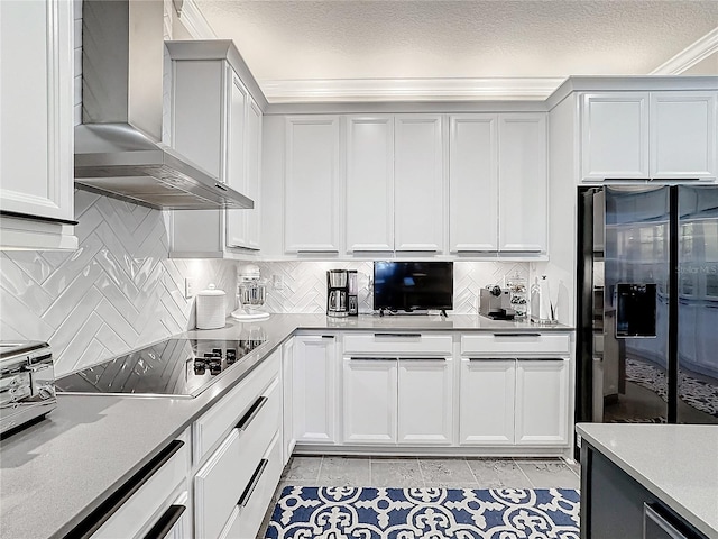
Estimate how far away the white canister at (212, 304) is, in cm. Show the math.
Endpoints: (211, 284), (211, 329)
True span ≈ 28.9 cm
Span in the image = 329 - 284 = 45 px
Focal length ≈ 430 px
Distance = focal length * true span / span in the image = 430 * 28.9 / 45 = 276.2 cm
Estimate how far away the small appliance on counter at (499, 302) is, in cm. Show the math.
Endpoints: (478, 310), (514, 311)
True span ≈ 28.1 cm
Span in the image = sqrt((514 - 478)^2 + (311 - 310)^2) = 36 px
Distance = focal length * true span / span in the image = 430 * 28.1 / 36 = 335.6 cm
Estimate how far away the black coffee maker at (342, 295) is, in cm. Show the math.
Endpoints: (342, 269), (342, 316)
True span ≈ 37.9 cm
Span in the image = 316 - 269 = 47 px
Distance = focal length * true span / span in the image = 430 * 37.9 / 47 = 346.7 cm
